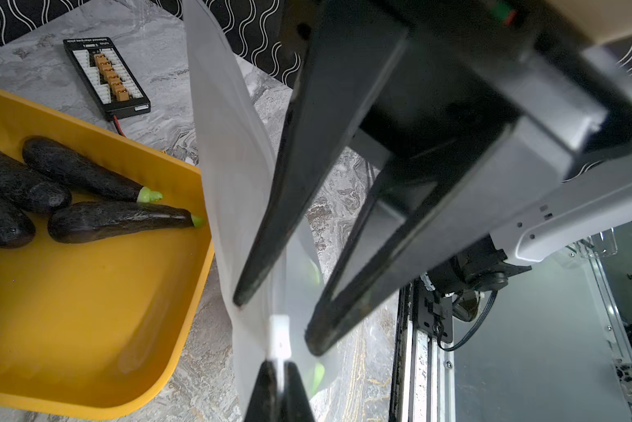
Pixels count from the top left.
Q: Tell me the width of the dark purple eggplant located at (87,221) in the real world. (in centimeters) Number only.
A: 3.5
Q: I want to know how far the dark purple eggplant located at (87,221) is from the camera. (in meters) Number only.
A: 0.295
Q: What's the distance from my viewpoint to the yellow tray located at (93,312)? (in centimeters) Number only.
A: 29.7
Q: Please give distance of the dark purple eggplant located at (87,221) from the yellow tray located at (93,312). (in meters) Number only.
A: 0.092
